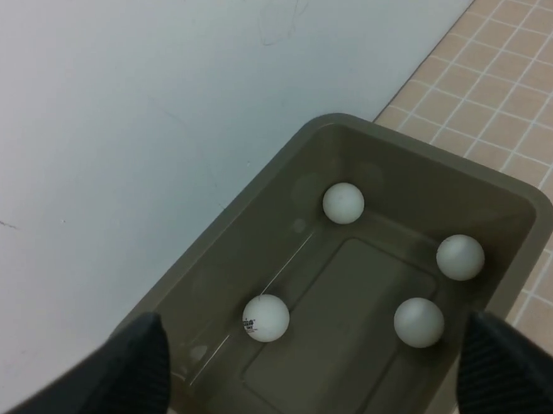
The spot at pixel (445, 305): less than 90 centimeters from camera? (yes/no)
Yes.

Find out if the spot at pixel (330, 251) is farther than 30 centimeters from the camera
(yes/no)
Yes.

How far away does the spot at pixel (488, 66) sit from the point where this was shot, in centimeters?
66.3 centimeters.

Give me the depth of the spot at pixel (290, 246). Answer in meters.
0.538 meters.

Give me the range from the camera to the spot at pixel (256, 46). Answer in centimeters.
41.9 centimeters.

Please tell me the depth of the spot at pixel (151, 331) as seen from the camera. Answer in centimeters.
10.6 centimeters.

